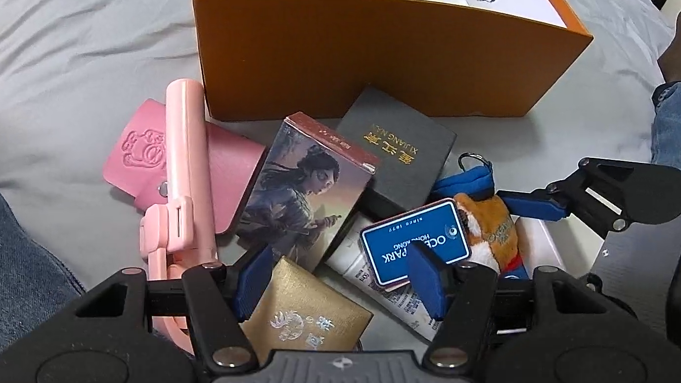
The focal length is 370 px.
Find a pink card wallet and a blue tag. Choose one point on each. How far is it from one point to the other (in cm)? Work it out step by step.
Pink card wallet: at (135, 167), depth ≈ 22.5 cm
Blue tag: at (434, 224), depth ≈ 20.9 cm
Difference in the image plane ≈ 19.8 cm
Depth difference = 22.5 − 20.9 = 1.6 cm
Total distance = √(difference in the image plane² + depth difference²) = √(19.8² + 1.6²) = 19.9 cm
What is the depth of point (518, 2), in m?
0.321
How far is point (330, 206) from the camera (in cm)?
20.5
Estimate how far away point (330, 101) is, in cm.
27.2
